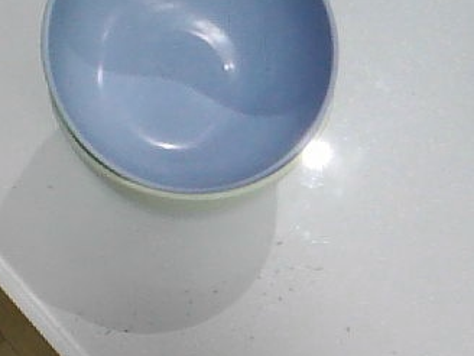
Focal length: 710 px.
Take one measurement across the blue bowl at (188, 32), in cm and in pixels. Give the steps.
Actual span ≈ 13.4 cm
Edges: (42, 49), (334, 49)
Span in pixels = 334 - 42 = 292 px
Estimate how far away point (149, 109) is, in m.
0.37
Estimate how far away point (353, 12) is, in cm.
42.5
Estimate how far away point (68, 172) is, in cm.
38.2
